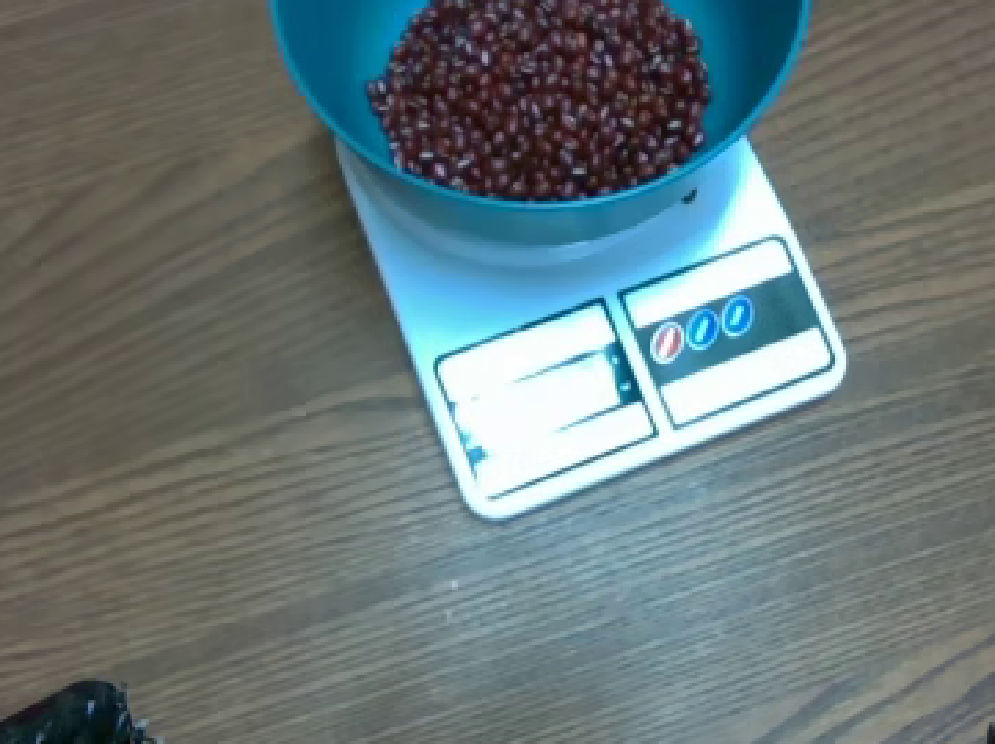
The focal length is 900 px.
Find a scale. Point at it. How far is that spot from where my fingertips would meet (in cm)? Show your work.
Where the fingertips would meet: pixel (565, 735), depth: about 9.5 cm
Scale: pixel (610, 348), depth: about 33.0 cm
Forward = object depth - fingertip depth = 33.0 - 9.5 = 23.5 cm
Right of the fingertips: about 1.4 cm
Down from the fingertips: about -5.9 cm
Total distance = sqrt(forward^2 + right^2 + down^2) = sqrt(23.5^2 + 1.4^2 + (-5.9)^2) = 24.3 cm
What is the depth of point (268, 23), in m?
0.39
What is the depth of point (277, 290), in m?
0.35
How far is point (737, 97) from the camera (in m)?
0.31
